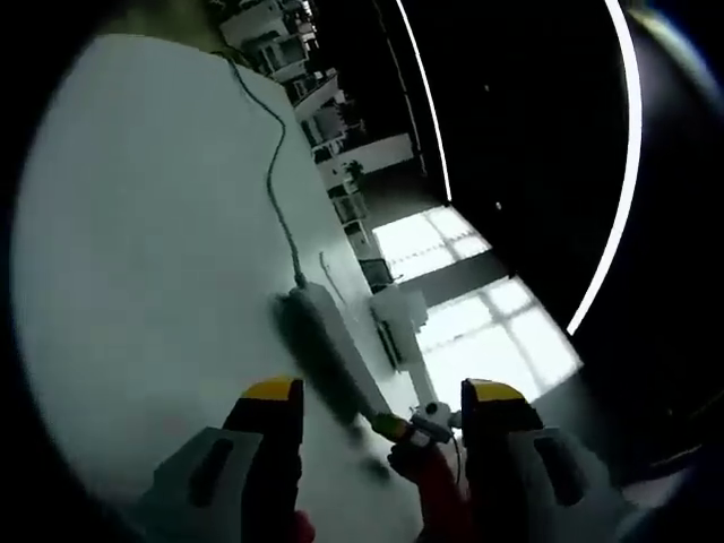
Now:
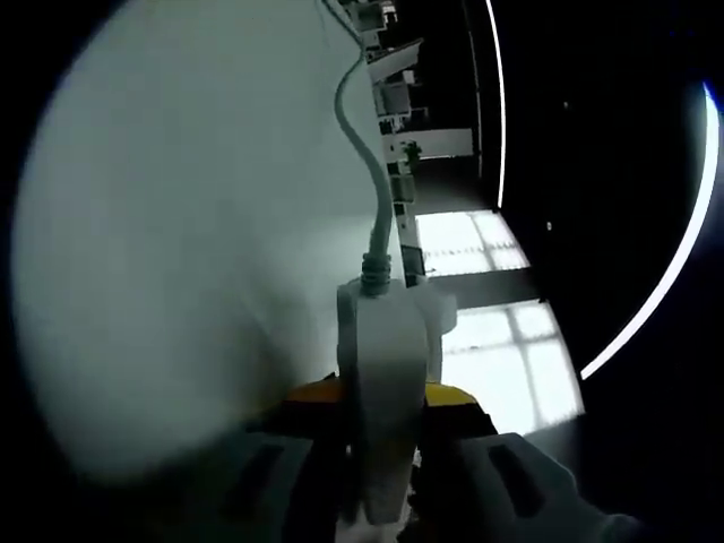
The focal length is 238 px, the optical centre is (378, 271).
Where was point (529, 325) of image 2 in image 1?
[506, 301]
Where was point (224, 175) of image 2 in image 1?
[236, 241]
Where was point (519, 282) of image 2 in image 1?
[486, 265]
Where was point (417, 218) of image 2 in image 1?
[375, 231]
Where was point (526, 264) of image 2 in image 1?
[488, 246]
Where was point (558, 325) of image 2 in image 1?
[533, 294]
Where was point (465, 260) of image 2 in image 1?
[429, 259]
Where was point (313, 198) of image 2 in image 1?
[273, 241]
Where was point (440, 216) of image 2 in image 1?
[396, 223]
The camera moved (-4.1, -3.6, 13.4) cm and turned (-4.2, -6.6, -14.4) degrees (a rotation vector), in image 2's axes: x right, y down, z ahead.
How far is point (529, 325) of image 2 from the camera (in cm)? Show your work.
Same point in image 1: (506, 301)
Lens distortion: too large to triangulate
Depth by eye ≈ 262.5 cm
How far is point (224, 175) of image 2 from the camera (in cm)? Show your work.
Same point in image 1: (236, 241)
Lens distortion: too large to triangulate
Depth by eye ≈ 6.9 cm
